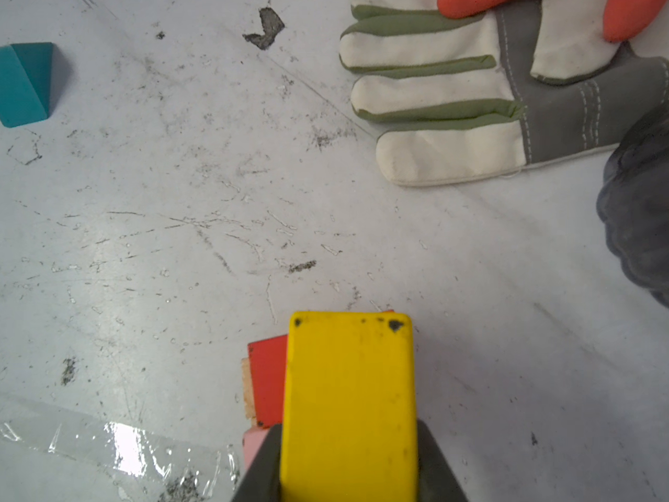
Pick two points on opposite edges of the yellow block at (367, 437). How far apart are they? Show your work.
Physical size ≈ 2.9 cm
Edge pixels: (282, 437), (416, 437)
Size in pixels = 416 - 282 = 134 px
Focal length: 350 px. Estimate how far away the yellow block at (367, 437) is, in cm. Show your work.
Distance = focal length × physical size / size in pixels = 350 × 2.9 / 134 = 7.6 cm
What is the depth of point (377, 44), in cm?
21.4
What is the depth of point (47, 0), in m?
0.256
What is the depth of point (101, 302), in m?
0.194
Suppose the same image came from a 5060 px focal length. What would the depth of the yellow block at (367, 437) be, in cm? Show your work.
Distance = focal length × physical size / size in pixels = 5060 × 2.9 / 134 = 109.5 cm
